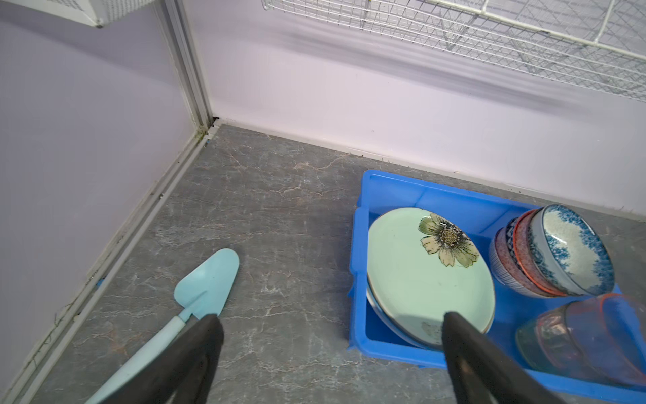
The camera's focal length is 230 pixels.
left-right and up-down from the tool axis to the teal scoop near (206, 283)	left by 17 centimeters / down by 16 centimeters
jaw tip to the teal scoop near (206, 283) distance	29 centimeters
